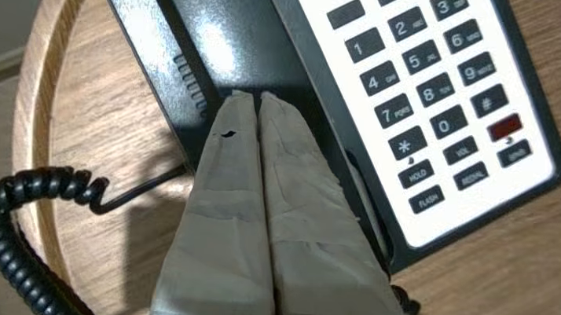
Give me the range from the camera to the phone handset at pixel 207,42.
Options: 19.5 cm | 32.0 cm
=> 19.5 cm
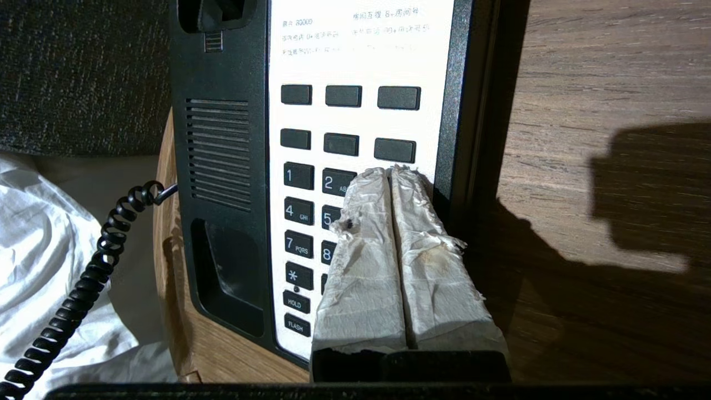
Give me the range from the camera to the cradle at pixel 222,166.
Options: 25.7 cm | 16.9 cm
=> 16.9 cm
